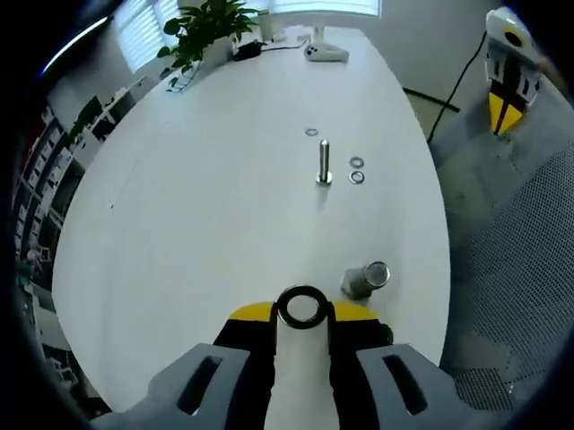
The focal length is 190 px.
- farther item, the point at column 376, row 297 vs the white oval table @ column 224, row 224: the white oval table @ column 224, row 224
- farther item, the cylinder @ column 365, row 279 vs the washer @ column 300, row 306: the washer
- farther item, the point at column 190, row 332 vs the point at column 344, row 122: the point at column 344, row 122
- farther item, the point at column 153, row 206 vs the point at column 316, row 92: the point at column 316, row 92
